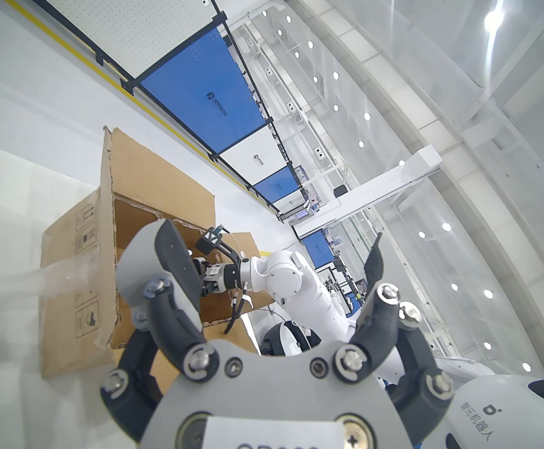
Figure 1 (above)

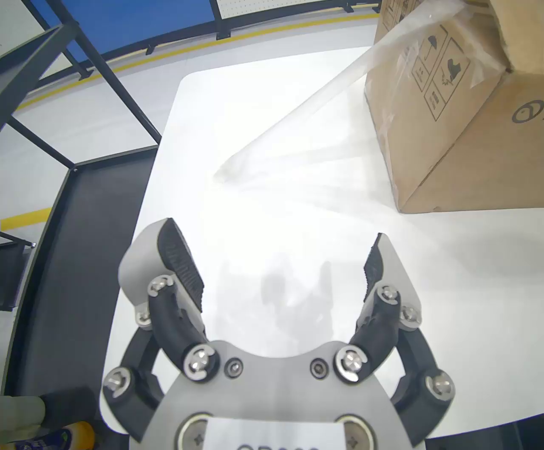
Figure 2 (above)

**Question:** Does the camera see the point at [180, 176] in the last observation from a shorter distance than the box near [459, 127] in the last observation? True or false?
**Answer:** False

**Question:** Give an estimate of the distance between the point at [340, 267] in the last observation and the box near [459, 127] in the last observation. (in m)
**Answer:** Looks like 0.16 m.

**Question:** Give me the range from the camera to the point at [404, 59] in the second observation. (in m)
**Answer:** Roughly 0.20 m.

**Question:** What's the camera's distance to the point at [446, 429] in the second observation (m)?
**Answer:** Roughly 0.15 m from the viewpoint.

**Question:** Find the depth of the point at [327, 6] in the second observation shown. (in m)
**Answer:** Around 1.68 m.

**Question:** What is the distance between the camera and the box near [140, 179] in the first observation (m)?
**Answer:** Somewhere near 0.37 m.

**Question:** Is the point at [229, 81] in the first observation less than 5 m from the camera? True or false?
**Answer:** True

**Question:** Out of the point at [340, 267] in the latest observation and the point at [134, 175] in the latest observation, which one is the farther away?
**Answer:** The point at [134, 175] in the latest observation is further away.

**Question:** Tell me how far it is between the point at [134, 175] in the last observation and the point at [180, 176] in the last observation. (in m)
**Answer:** They're about 0.43 m apart.

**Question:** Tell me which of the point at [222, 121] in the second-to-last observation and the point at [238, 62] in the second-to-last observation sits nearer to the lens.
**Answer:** Closer: the point at [238, 62] in the second-to-last observation

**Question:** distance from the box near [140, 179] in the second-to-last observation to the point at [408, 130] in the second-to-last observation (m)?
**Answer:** I'd say 9.07 m.

